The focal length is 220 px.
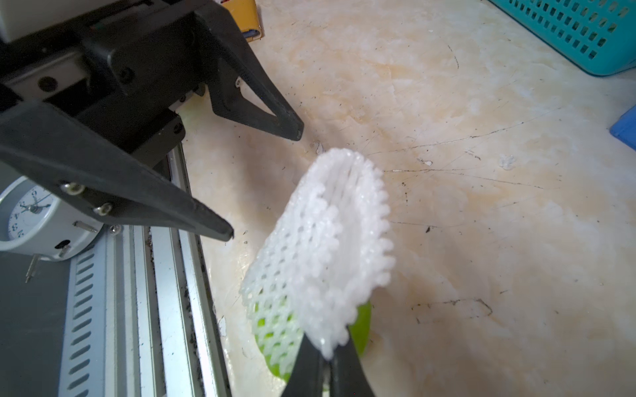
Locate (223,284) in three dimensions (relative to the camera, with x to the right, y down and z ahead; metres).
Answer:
(-0.092, 0.079, 0.211)

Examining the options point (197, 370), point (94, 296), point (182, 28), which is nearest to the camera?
point (182, 28)

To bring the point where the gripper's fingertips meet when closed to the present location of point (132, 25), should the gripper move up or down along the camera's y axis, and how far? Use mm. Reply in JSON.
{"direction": "up", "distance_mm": 125}

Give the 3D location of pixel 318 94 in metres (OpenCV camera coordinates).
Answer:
(-0.003, -0.129, 0.305)

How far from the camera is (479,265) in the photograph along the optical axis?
0.185 metres

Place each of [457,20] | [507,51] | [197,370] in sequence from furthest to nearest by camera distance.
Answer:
[457,20] → [507,51] → [197,370]

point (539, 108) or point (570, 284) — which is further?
point (539, 108)

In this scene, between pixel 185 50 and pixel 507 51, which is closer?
pixel 185 50

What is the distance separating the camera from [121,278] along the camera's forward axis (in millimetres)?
225

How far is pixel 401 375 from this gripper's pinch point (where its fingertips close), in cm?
11.3

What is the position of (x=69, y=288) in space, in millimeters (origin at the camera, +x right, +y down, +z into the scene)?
(-258, 90, 229)

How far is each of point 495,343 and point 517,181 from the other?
13.7 cm

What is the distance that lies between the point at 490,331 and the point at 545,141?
0.611 ft

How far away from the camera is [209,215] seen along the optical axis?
102 millimetres

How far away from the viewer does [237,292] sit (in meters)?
0.206

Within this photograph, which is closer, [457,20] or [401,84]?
[401,84]

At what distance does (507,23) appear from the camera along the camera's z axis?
1.020 feet

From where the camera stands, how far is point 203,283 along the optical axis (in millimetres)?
219

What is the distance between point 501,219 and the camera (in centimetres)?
19.8

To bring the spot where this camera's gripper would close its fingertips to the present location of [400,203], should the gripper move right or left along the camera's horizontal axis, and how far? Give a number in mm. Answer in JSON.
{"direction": "right", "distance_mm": 78}

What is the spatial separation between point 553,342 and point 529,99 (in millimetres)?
229

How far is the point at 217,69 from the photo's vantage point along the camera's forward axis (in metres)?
0.140

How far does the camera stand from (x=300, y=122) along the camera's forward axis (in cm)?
14.8

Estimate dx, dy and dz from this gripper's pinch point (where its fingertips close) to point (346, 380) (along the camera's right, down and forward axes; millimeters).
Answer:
(7, -3, -35)

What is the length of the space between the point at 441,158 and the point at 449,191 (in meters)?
0.037

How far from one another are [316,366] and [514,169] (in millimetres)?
253

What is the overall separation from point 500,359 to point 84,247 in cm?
39.5
